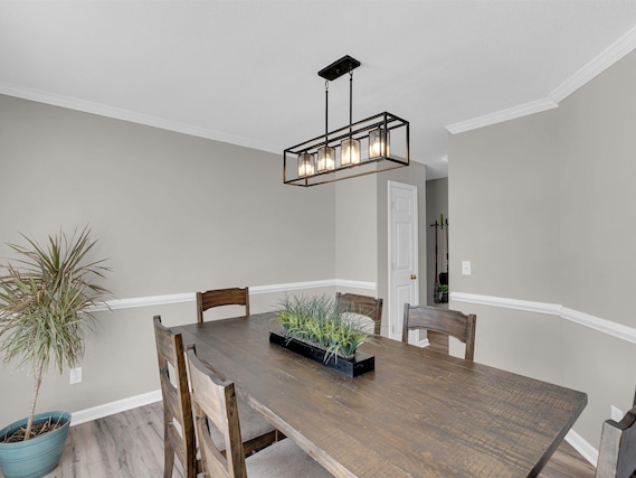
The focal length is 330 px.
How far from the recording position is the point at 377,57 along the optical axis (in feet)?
6.34

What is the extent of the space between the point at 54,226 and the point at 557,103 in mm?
3851

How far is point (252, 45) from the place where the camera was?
186 cm

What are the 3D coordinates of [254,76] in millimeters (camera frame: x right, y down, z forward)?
(-417, -1072, 2212)

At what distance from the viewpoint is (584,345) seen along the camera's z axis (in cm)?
210

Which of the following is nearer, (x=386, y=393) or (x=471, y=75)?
(x=386, y=393)

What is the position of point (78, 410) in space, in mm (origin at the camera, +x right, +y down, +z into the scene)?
(-1820, 1306, 2614)

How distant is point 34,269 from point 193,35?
202cm

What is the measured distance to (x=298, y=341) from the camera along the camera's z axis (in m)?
1.68

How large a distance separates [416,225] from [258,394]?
3688 millimetres

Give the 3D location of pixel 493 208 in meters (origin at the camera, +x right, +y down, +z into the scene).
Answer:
(1.50, -0.26, 2.77)

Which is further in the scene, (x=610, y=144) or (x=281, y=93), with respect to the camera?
(x=281, y=93)

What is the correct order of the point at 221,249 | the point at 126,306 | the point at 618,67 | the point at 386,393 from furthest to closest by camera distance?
the point at 221,249
the point at 126,306
the point at 618,67
the point at 386,393

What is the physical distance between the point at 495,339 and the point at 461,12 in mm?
2403

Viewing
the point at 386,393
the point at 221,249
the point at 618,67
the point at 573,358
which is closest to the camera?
the point at 386,393

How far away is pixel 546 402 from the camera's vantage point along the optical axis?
111cm

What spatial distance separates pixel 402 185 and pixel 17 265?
381 centimetres

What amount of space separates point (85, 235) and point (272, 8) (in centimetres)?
222

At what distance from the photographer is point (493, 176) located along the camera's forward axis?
2.77 meters

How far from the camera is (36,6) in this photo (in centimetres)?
159

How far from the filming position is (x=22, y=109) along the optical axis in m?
2.48

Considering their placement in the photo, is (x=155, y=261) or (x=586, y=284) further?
(x=155, y=261)

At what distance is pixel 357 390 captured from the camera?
126 cm
